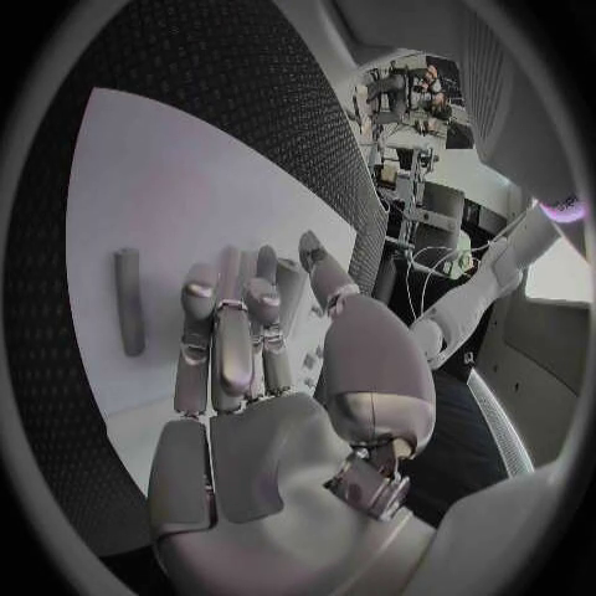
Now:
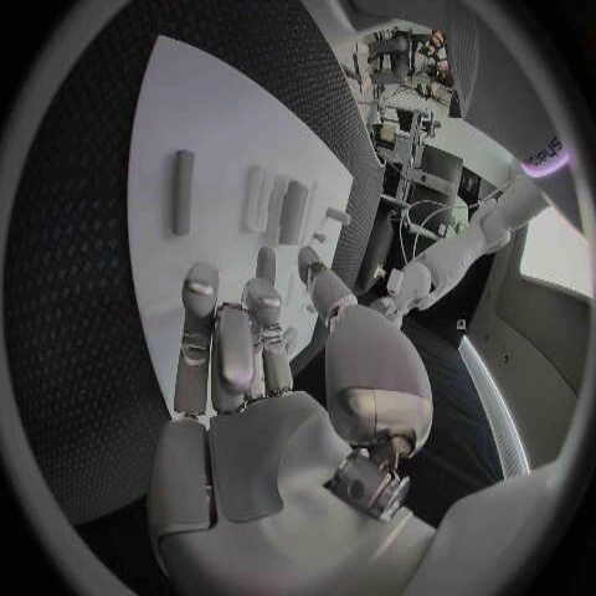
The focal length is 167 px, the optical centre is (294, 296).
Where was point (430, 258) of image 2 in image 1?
[440, 313]
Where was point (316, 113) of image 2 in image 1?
[310, 162]
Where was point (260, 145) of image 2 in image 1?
[234, 213]
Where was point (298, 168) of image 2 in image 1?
[289, 233]
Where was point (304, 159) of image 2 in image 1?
[296, 221]
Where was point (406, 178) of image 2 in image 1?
[409, 218]
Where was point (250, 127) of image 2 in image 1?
[220, 190]
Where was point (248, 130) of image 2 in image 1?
[218, 195]
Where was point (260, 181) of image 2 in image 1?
[233, 263]
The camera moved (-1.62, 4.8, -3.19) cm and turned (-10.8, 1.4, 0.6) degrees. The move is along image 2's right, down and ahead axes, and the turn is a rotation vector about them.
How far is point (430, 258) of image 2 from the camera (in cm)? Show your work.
Match in image 1: (440, 313)
Lens distortion: too large to triangulate
Depth ≈ 36.4 cm
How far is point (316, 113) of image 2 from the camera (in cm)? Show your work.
Match in image 1: (310, 162)
Lens distortion: too large to triangulate
Depth ≈ 18.1 cm
